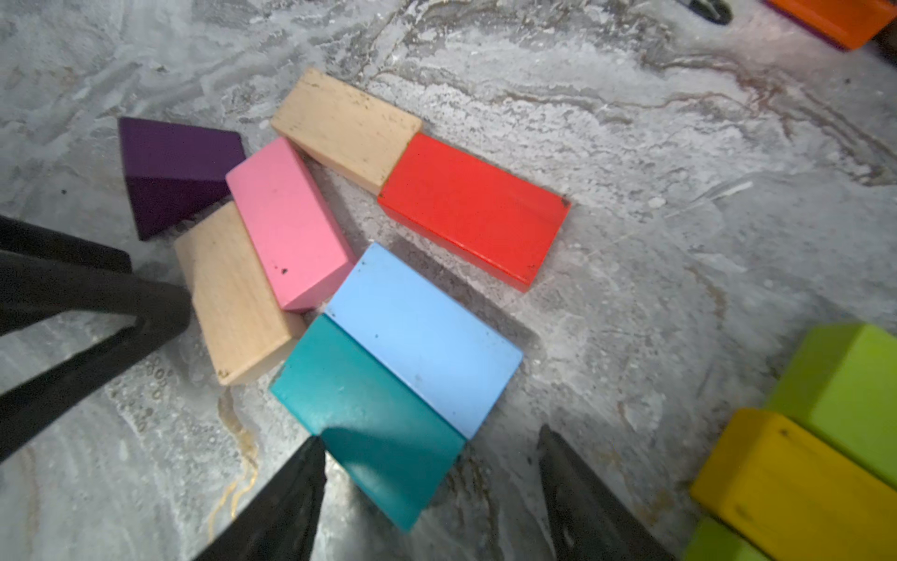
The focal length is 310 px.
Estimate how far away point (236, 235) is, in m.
0.115
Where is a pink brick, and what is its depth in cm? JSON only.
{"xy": [306, 258], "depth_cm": 10.8}
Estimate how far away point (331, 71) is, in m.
0.144
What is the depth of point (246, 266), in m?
0.112
